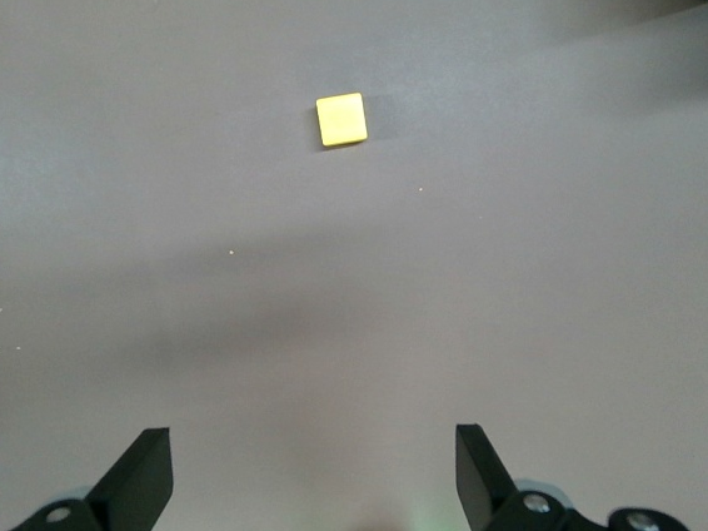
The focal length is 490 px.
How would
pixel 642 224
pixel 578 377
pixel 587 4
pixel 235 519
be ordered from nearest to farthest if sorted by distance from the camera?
pixel 587 4
pixel 642 224
pixel 578 377
pixel 235 519

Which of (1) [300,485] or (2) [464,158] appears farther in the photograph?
(1) [300,485]

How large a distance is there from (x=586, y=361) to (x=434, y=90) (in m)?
0.40

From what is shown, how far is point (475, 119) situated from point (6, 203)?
583 mm

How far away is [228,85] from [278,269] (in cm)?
22.7

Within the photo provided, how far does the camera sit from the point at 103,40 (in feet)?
1.79

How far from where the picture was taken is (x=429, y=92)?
564 mm

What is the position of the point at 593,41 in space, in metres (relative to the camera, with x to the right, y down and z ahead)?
(0.275, -0.257, 0.552)

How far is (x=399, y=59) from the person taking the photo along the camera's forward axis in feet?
1.82

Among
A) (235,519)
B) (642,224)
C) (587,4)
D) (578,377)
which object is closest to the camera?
(587,4)

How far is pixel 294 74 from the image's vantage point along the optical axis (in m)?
0.56

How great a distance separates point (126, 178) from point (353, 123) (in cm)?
28.6

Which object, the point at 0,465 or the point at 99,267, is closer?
the point at 99,267

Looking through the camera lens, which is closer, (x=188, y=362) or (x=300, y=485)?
(x=188, y=362)

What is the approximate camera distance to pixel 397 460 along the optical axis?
670 millimetres

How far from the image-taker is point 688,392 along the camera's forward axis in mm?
651

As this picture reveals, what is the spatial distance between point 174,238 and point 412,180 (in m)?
0.30

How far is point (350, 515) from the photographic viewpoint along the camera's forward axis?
689 millimetres

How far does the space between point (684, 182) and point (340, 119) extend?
0.42 metres

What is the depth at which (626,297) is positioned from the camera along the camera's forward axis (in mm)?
621

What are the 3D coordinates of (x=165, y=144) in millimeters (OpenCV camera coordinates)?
(-226, -145, 574)

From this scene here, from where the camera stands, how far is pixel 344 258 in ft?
1.99

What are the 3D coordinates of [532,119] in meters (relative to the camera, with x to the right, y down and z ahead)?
(0.211, -0.173, 0.572)
